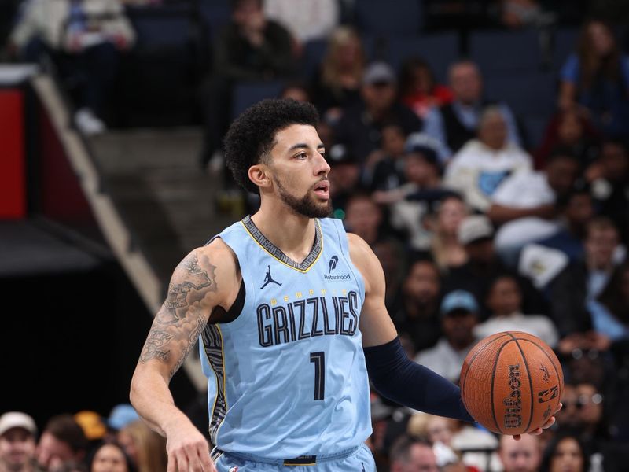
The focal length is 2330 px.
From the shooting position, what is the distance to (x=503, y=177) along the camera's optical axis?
18.3 m

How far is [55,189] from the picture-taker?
21.0 m

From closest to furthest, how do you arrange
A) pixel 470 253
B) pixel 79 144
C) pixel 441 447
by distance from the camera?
pixel 441 447 → pixel 470 253 → pixel 79 144

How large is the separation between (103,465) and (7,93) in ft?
27.7

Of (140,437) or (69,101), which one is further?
(69,101)

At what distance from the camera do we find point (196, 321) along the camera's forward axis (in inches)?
287

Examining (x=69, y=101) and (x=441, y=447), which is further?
(x=69, y=101)

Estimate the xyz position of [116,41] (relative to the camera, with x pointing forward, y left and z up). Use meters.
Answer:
(21.05, 1.78, 1.76)

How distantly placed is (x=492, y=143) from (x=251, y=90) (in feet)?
7.28

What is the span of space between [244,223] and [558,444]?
19.4 feet

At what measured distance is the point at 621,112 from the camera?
64.3 ft

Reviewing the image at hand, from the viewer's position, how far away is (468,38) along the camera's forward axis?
72.4 feet

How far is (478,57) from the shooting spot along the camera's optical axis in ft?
71.9

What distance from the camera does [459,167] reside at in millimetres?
18125

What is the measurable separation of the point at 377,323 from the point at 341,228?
371 mm

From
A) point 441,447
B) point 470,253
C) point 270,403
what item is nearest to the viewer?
point 270,403

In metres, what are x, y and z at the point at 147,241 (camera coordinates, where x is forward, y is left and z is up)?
(19.20, 1.38, -0.05)

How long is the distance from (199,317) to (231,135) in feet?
2.81

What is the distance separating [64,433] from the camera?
47.4 ft

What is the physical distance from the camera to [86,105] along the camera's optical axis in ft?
69.8

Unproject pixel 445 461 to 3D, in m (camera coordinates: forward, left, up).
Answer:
(13.02, -0.73, -1.26)

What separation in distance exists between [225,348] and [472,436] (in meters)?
7.10

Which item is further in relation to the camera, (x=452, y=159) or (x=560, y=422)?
(x=452, y=159)
